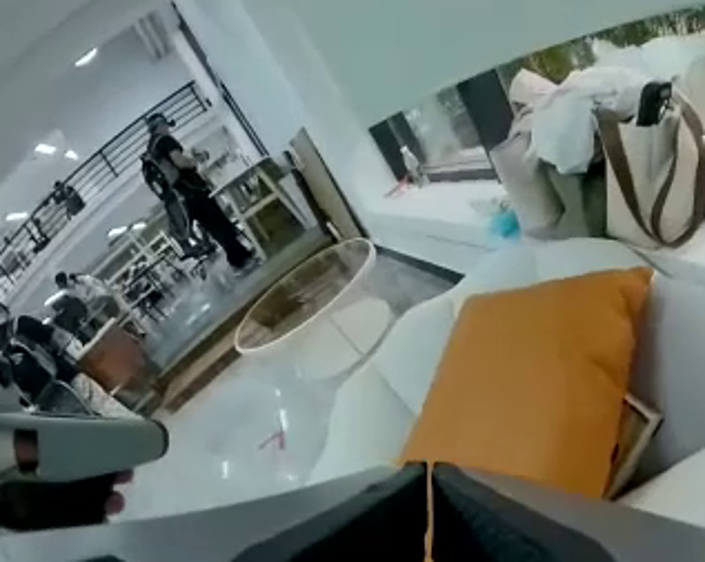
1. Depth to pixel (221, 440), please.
5.6 ft
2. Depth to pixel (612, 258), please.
1.6 ft
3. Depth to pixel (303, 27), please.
5.2 ft
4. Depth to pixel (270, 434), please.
4.9 ft
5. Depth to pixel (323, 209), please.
9.7 ft
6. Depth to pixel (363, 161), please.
6.2 ft
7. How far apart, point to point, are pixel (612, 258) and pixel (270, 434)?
5.0 ft
